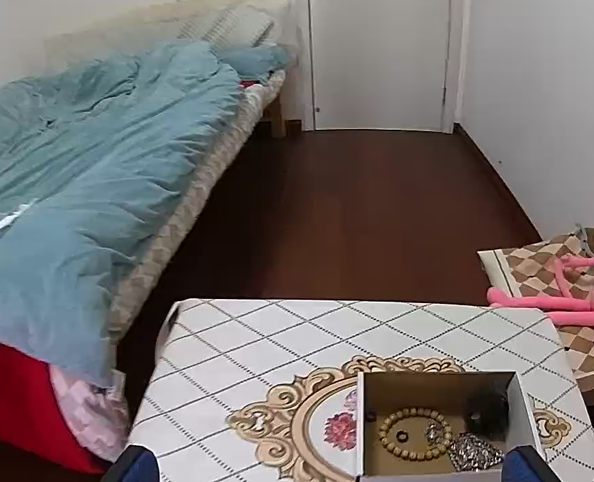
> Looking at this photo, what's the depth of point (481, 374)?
Roughly 39.8 centimetres.
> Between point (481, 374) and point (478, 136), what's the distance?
Roughly 201.7 centimetres.
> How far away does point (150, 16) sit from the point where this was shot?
Roughly 211.1 centimetres.
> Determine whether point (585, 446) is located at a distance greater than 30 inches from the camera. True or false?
False.
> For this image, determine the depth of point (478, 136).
Roughly 210.7 centimetres.
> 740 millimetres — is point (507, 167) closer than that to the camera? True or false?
False.
